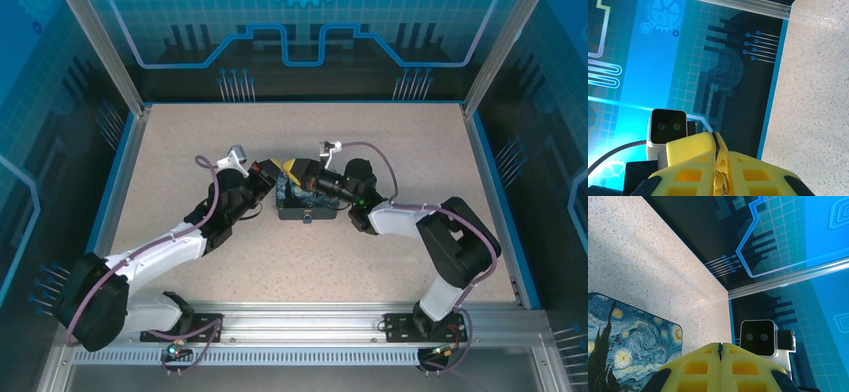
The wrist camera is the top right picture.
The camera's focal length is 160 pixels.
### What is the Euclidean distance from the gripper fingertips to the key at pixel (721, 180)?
25 millimetres

